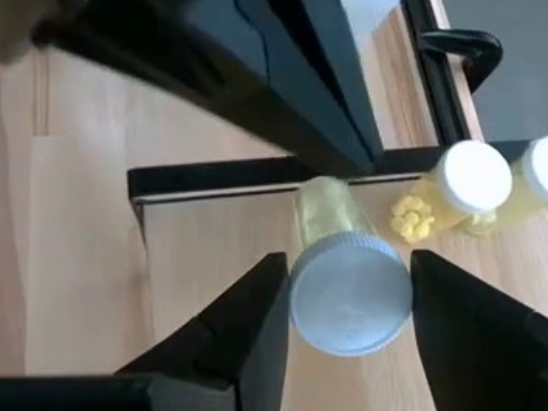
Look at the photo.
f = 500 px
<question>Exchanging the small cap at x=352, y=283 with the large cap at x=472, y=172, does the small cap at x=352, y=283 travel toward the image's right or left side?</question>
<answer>Right.</answer>
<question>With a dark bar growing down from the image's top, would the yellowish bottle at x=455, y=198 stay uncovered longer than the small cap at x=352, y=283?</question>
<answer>No.</answer>
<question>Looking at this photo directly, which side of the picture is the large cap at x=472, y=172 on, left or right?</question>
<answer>Right.</answer>
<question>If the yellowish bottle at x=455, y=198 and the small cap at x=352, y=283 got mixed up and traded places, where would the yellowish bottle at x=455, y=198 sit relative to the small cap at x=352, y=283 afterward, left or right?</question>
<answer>Left.</answer>
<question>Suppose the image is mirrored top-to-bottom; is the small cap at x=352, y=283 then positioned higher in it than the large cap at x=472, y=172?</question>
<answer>Yes.</answer>
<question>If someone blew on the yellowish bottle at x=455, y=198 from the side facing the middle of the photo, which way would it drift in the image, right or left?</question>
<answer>Right.</answer>
